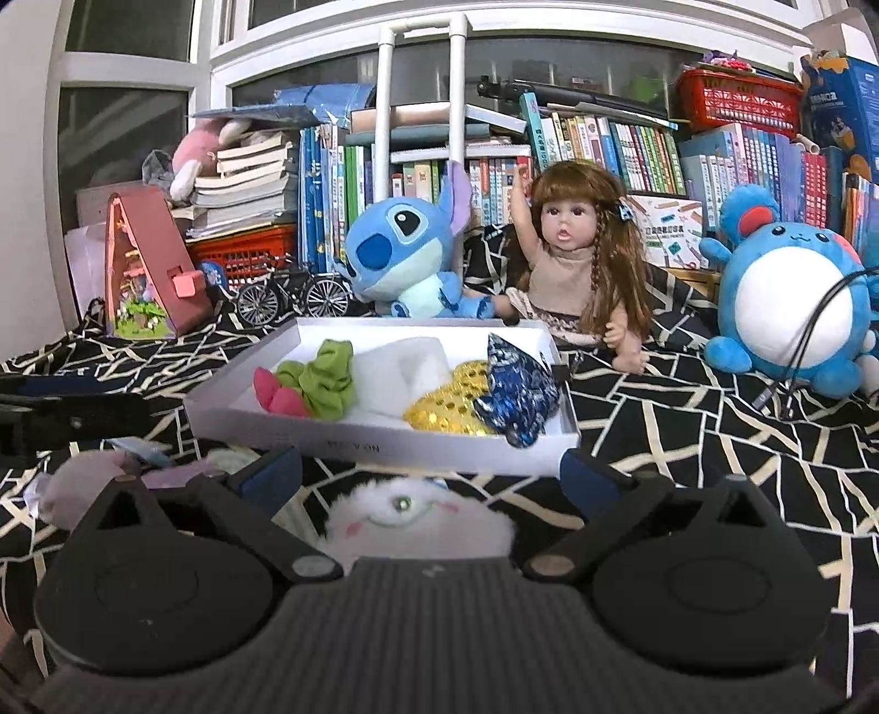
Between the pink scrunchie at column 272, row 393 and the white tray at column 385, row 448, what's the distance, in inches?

4.1 in

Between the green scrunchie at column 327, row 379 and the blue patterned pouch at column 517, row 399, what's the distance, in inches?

5.7 in

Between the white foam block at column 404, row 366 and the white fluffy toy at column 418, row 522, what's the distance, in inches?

6.3 in

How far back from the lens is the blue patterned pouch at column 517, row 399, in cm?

26.4 cm

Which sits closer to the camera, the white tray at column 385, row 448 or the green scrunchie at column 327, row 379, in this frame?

the white tray

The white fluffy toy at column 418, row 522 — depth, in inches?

7.0 in

